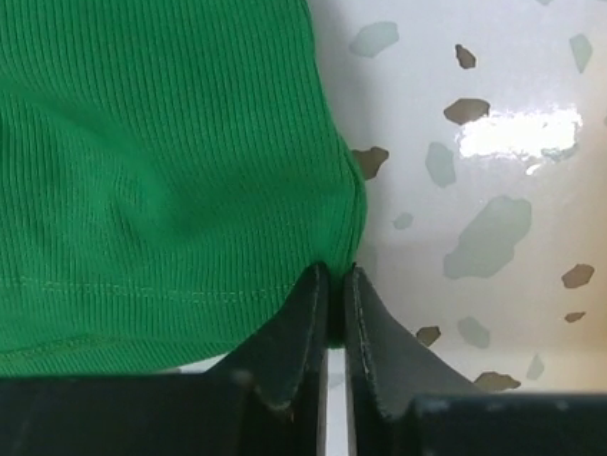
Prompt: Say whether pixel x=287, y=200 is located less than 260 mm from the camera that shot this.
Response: yes

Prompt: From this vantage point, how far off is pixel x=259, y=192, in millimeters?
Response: I'd estimate 139 mm.

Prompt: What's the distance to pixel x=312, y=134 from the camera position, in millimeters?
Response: I'd say 131 mm.

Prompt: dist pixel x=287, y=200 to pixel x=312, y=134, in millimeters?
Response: roughly 19 mm

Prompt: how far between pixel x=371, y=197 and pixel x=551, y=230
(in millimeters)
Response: approx 46 mm

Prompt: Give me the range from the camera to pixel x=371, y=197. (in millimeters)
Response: I'd say 142 mm.

